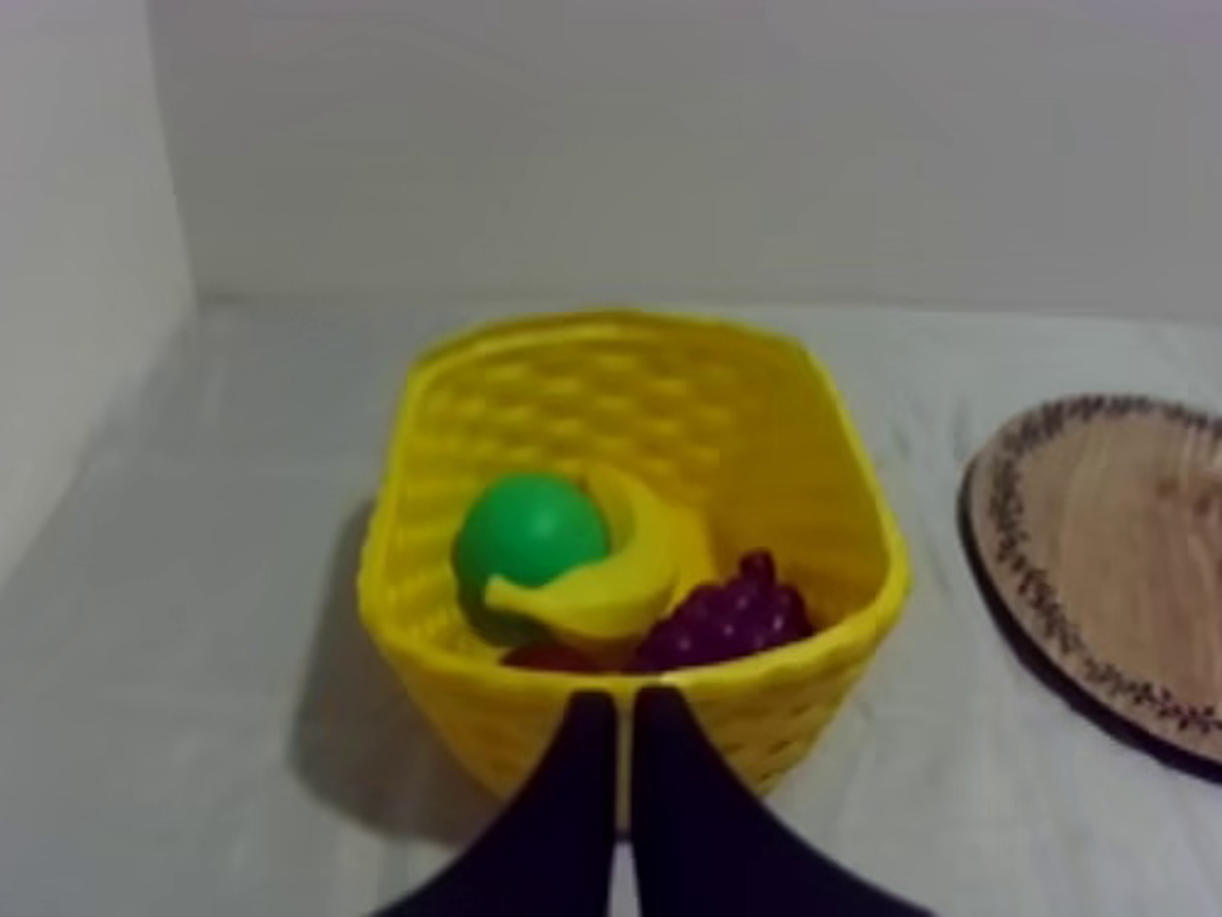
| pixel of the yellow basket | [515, 401] |
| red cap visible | false |
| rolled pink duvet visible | false |
